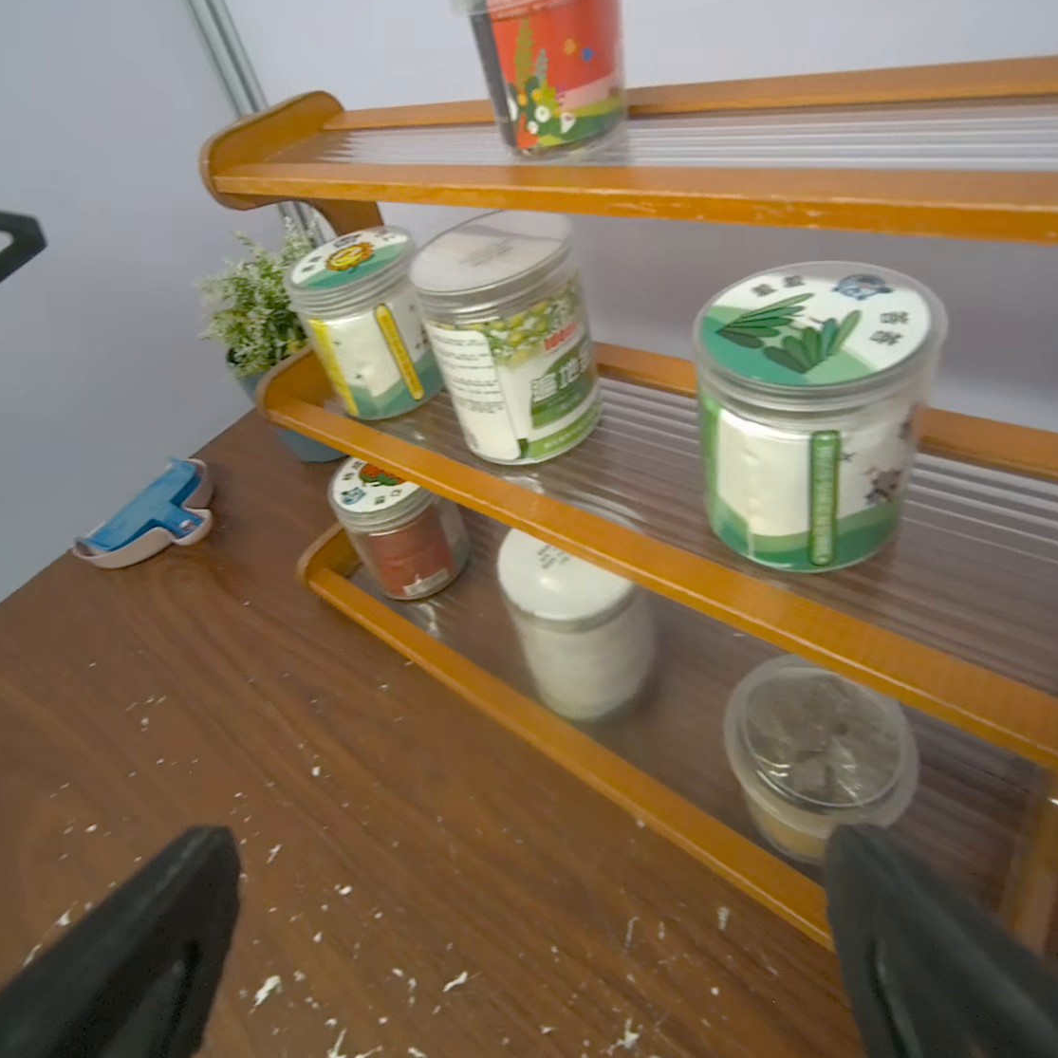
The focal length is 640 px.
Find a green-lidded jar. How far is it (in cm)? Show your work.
Pixel: (820, 340)
Edges: (698, 385), (916, 439)
Span in pixels = sqrt((916 - 698)^2 + (439 - 385)^2) = 225 px
True span: about 7.7 cm
Depth = focal length * true span / span in pixels = 640 * 7.7 / 225 = 21.9 cm
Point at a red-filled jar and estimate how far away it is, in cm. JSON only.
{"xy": [409, 537], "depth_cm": 46.1}
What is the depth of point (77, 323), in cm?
66.6
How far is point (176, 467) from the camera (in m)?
0.74
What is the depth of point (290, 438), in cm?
66.4
